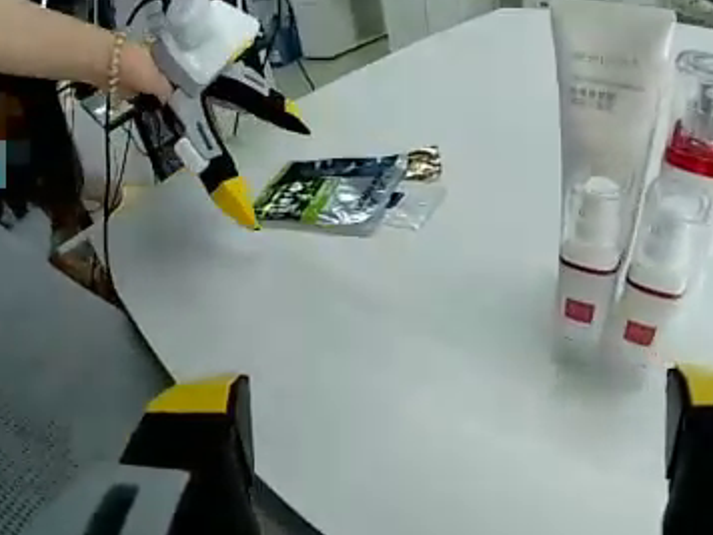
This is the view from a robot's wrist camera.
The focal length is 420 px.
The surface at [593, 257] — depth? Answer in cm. The surface at [593, 257] sits about 15.8 centimetres away.
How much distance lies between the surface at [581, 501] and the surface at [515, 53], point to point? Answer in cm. It comes to 71.6 centimetres.
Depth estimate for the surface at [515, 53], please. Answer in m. Approximately 0.640 metres.
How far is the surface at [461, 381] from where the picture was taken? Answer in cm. Maybe 23.4 centimetres.
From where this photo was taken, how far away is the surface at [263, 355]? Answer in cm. It's roughly 28.9 centimetres from the lens.
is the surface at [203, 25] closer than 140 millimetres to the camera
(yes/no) No.
